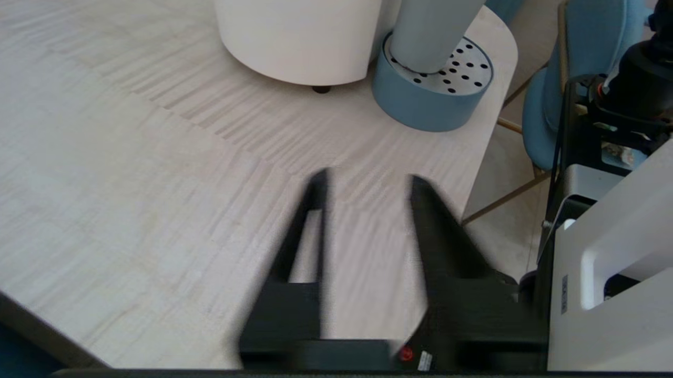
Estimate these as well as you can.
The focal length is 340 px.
Comparing the spot at pixel (338, 138) with the spot at pixel (178, 181), the object at greater depth is the spot at pixel (338, 138).
A straight line from the spot at pixel (262, 133) to the spot at pixel (41, 225) would be 190 mm long.
The spot at pixel (148, 180) lies at roughly 292 mm from the camera.
The range from the camera to the spot at pixel (41, 225) is 259 mm.
Straight-line distance, the spot at pixel (148, 180) to the spot at pixel (377, 127): 222 mm.
The distance from the spot at pixel (326, 100) to the spot at pixel (178, 181) is 173 mm.
The camera sees the spot at pixel (377, 127) at a depth of 357 mm.
